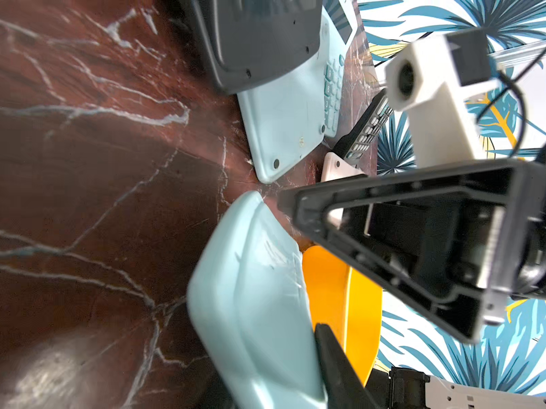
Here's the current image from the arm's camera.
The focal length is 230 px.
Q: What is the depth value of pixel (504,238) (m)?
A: 0.080 m
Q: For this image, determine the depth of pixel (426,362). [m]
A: 0.670 m
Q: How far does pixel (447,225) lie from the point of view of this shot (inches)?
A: 3.6 in
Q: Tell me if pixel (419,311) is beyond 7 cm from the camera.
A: yes
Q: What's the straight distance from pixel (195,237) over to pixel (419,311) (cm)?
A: 12.5 cm
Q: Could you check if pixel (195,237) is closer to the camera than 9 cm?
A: no
